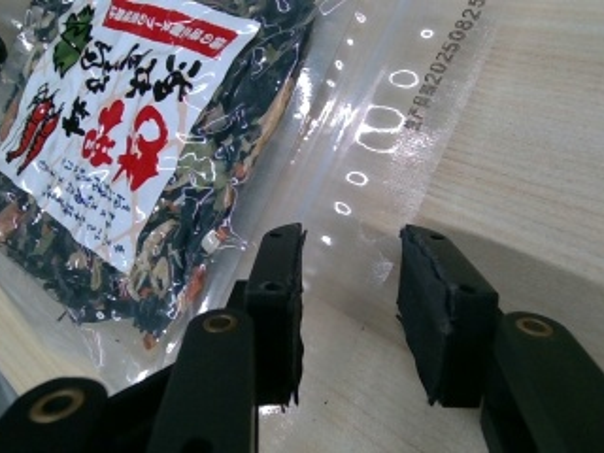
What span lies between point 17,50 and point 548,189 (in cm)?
26.3

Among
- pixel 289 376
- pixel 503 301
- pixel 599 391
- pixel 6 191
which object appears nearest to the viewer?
pixel 599 391

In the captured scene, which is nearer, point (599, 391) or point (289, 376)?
point (599, 391)

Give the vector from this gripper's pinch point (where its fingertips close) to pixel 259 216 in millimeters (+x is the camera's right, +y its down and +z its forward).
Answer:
(-25, -10, 17)

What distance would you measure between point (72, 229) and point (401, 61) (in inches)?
5.32

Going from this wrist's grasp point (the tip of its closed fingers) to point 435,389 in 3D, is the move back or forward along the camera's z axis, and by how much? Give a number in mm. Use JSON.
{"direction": "back", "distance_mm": 42}

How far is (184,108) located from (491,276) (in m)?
0.112

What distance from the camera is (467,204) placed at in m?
0.105

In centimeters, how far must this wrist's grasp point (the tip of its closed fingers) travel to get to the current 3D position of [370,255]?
0.8

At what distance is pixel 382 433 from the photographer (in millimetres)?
103

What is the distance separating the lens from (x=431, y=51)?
0.119m

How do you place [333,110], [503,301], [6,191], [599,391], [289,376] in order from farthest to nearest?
[6,191], [333,110], [503,301], [289,376], [599,391]

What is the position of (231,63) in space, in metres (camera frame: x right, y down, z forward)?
(-0.024, -0.056, 0.142)

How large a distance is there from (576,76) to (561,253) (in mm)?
45

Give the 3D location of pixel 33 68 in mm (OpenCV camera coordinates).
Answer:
(-135, -79, 207)

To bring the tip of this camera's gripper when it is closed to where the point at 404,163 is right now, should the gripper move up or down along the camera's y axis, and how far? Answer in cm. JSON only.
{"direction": "up", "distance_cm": 2.4}

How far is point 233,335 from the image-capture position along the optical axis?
65 mm

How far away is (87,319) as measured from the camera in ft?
0.488

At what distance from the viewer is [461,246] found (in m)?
0.104

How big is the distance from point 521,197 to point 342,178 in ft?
0.159

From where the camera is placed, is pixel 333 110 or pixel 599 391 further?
pixel 333 110

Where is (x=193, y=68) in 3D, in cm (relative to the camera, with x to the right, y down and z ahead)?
(-3.9, -5.7, 14.7)

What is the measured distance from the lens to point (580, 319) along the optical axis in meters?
0.089

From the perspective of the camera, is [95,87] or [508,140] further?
[95,87]

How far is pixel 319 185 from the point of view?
0.413ft

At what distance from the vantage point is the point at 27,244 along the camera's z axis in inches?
6.87

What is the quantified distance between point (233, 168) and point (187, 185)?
17mm
